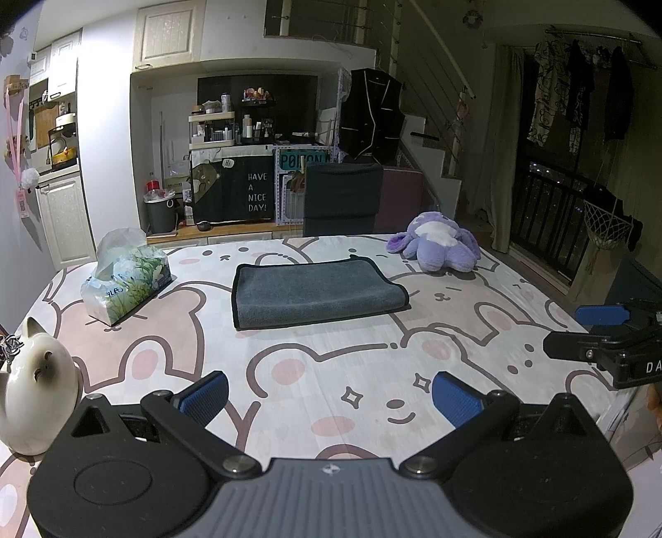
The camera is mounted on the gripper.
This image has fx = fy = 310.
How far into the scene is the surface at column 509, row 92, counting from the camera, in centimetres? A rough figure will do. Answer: 216 cm
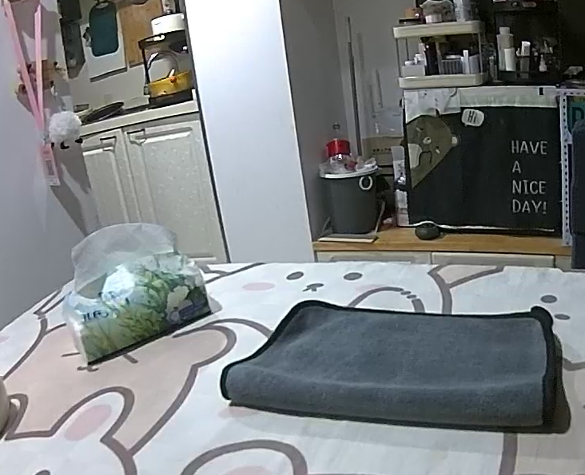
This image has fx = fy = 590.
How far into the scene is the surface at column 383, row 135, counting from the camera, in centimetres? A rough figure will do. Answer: 273 cm
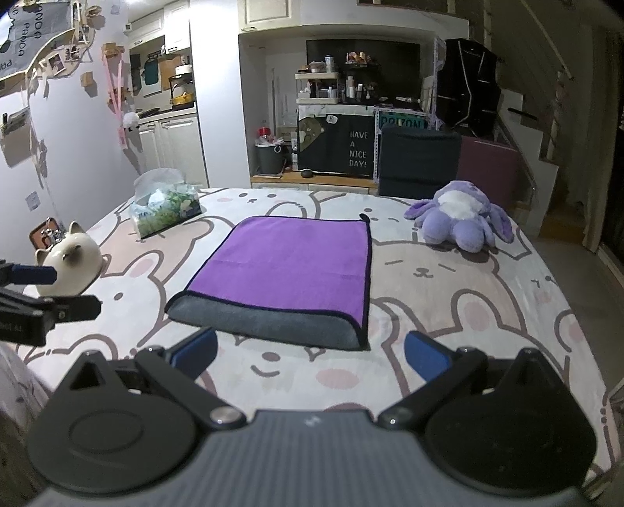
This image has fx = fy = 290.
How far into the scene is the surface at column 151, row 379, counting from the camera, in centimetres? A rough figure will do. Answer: 7 cm
